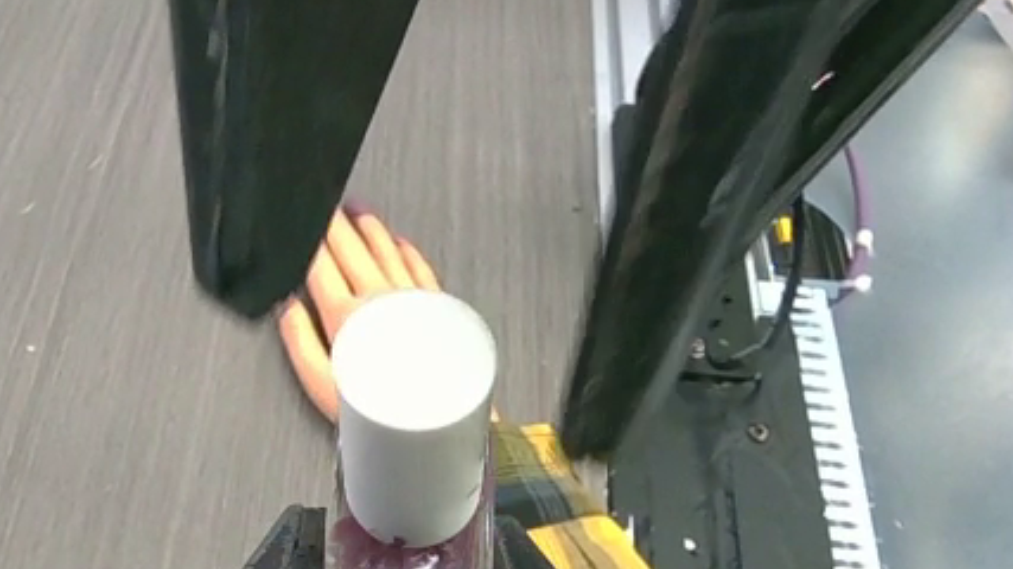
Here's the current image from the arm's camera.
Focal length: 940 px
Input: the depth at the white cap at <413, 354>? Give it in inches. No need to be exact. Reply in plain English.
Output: 3 in, roughly.
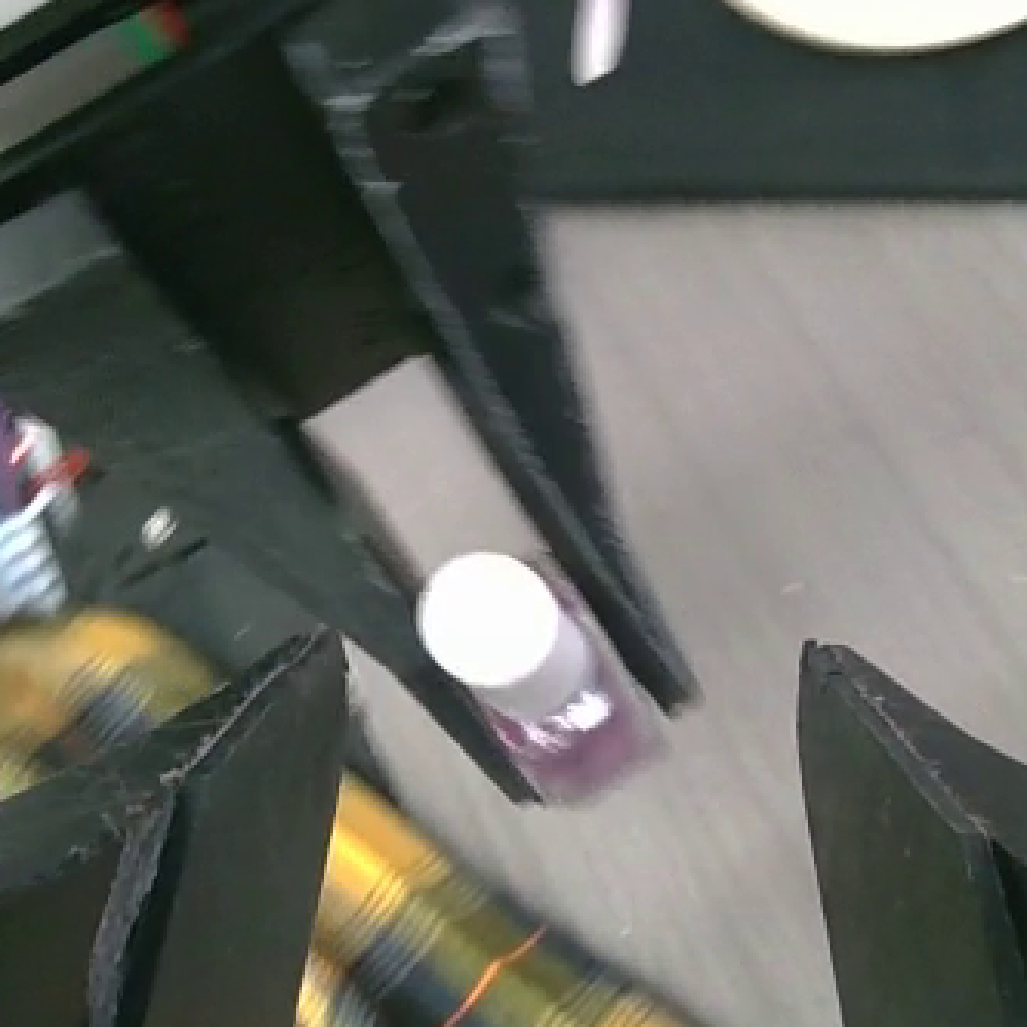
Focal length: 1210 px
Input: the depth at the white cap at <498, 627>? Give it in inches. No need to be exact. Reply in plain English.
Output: 6 in, roughly.
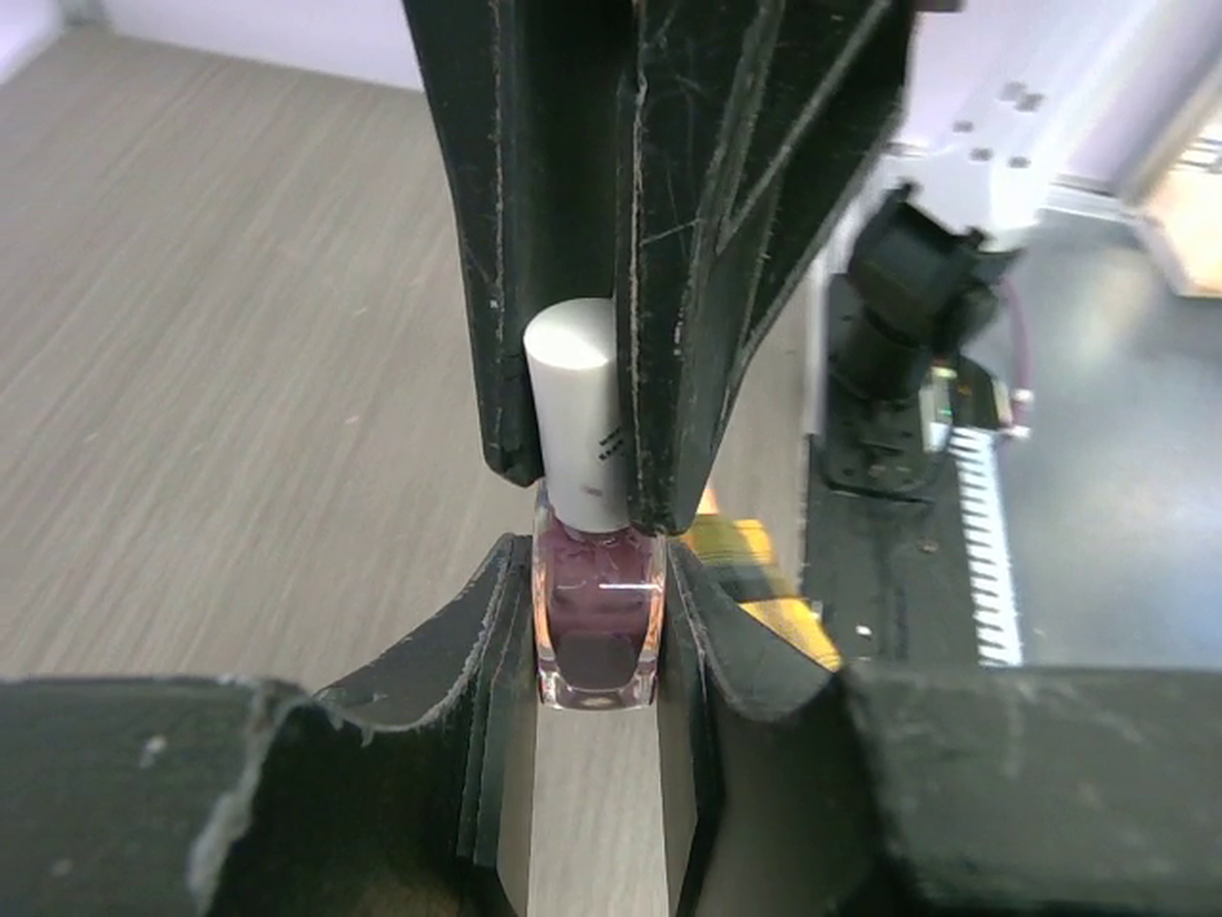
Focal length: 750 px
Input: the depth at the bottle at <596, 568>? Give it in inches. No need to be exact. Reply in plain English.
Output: 4 in, roughly.
